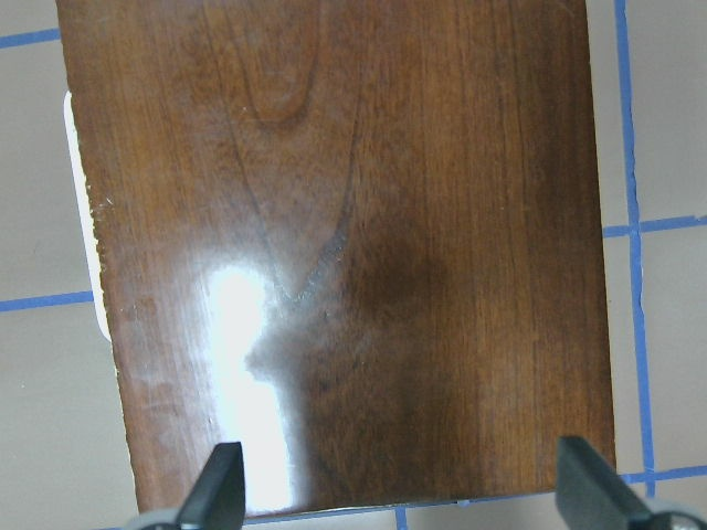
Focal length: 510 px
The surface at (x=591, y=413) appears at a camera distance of 0.266 metres.
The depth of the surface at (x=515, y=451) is 0.270 metres.
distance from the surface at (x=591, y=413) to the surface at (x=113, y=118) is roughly 0.287 metres
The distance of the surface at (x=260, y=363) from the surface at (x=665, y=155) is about 0.409 metres.
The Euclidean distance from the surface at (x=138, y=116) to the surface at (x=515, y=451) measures 0.259 metres.
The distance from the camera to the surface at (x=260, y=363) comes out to 0.269 metres.
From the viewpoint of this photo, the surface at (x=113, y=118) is 0.257 metres away.
